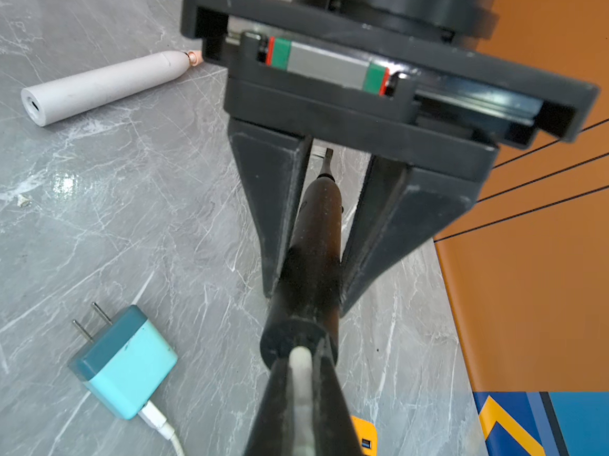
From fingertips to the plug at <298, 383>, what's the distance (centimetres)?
1.4cm
